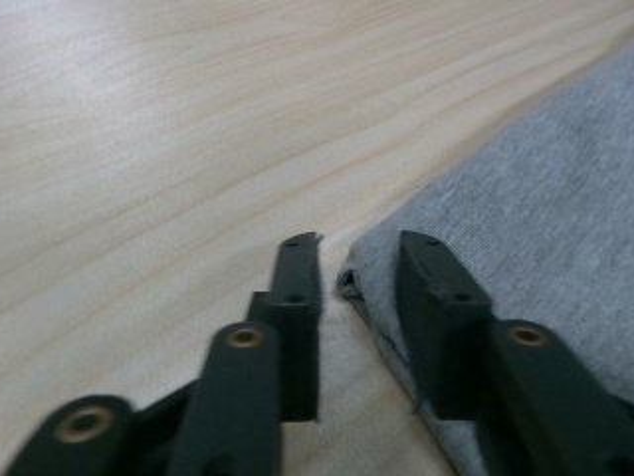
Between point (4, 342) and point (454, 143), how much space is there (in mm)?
145

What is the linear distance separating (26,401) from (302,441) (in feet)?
0.21

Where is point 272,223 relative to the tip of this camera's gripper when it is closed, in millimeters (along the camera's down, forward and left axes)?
(-12, 15, 25)

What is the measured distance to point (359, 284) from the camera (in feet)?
0.31

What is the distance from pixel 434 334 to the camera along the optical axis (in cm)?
7.1

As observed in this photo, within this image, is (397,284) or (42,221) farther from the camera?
(42,221)

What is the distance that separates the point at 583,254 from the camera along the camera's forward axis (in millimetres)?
98

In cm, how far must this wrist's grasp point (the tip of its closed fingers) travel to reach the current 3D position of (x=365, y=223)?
2.2

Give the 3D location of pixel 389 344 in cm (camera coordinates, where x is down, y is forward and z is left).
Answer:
(2.6, 10.5, -1.8)

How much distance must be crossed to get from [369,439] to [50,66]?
160mm

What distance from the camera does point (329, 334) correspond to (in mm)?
113

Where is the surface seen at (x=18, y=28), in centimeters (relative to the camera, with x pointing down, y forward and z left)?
(-7.8, 16.1, 11.1)

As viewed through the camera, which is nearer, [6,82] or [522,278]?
[522,278]

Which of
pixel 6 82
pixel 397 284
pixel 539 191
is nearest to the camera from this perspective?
pixel 397 284

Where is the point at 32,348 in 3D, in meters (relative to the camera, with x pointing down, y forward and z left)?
(0.027, 0.106, 0.070)

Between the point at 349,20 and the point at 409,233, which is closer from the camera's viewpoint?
the point at 409,233

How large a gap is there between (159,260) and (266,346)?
0.06 metres

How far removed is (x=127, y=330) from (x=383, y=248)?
68 mm

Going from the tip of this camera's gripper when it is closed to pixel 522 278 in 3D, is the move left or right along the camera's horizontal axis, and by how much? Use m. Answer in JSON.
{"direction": "right", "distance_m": 0.033}

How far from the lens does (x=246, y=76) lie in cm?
15.8

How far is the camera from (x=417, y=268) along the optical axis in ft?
0.26

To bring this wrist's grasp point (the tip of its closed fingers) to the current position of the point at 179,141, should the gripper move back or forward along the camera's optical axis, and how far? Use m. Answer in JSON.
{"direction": "forward", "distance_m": 0.027}

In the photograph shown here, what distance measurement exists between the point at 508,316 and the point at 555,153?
63mm

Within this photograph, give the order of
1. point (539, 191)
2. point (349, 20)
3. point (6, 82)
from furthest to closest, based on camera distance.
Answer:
point (349, 20) > point (6, 82) > point (539, 191)

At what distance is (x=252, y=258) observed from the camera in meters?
0.12

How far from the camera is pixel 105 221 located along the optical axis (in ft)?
0.41

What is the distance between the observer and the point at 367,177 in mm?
140
